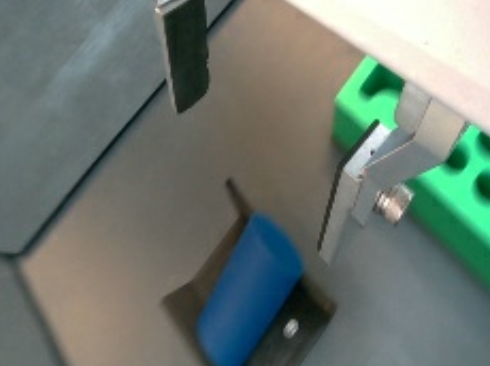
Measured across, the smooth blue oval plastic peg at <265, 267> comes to 0.051 meters.
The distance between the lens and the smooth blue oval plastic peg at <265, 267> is 0.249 meters.
